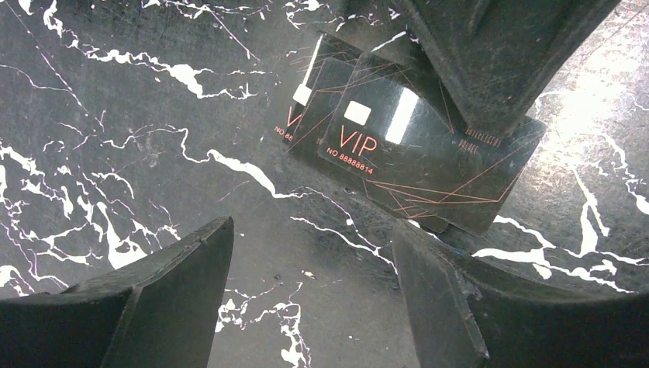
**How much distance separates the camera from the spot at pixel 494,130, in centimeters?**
The camera is separated from the spot at pixel 494,130 by 10.8 centimetres.

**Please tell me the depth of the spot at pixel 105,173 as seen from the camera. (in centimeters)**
Seen from the camera, the spot at pixel 105,173 lies at a depth of 22.3 centimetres.

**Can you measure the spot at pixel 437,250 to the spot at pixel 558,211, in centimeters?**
The spot at pixel 437,250 and the spot at pixel 558,211 sit about 7.5 centimetres from each other.

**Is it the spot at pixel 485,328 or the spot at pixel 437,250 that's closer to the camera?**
In this photo, of the spot at pixel 485,328 and the spot at pixel 437,250, the one closer to the camera is the spot at pixel 485,328.

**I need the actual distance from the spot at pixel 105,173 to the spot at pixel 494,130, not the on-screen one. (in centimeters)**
The segment joining the spot at pixel 105,173 and the spot at pixel 494,130 has a length of 23.3 centimetres.

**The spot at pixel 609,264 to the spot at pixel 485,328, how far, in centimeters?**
The actual distance between the spot at pixel 609,264 and the spot at pixel 485,328 is close to 10.8 centimetres.

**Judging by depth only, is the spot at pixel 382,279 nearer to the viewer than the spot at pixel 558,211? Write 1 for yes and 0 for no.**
0

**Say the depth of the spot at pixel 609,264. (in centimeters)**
The camera sees the spot at pixel 609,264 at a depth of 13.8 centimetres.

